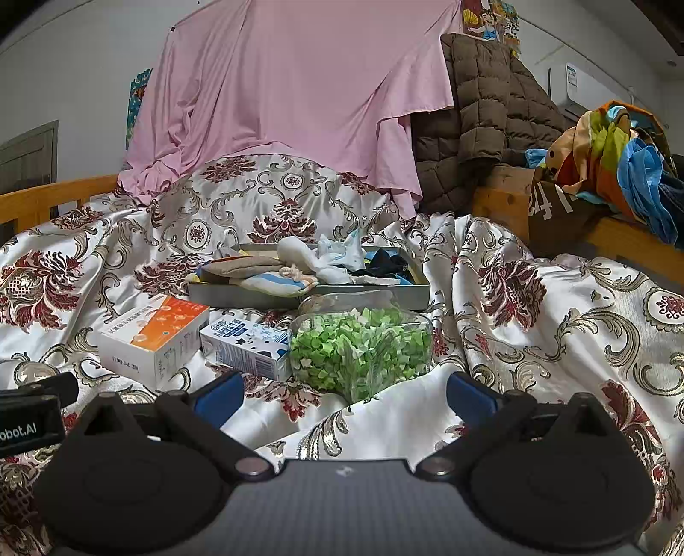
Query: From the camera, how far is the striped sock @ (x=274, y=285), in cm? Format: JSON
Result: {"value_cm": 40}
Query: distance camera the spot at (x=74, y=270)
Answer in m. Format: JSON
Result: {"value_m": 0.33}
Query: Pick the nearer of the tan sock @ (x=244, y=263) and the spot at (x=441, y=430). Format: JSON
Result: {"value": "spot at (x=441, y=430)"}
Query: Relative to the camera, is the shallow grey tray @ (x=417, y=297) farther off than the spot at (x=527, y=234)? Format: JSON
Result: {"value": false}
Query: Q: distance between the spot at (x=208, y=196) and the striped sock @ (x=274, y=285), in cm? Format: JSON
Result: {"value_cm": 46}
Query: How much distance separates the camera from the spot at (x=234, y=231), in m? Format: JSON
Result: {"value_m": 0.68}
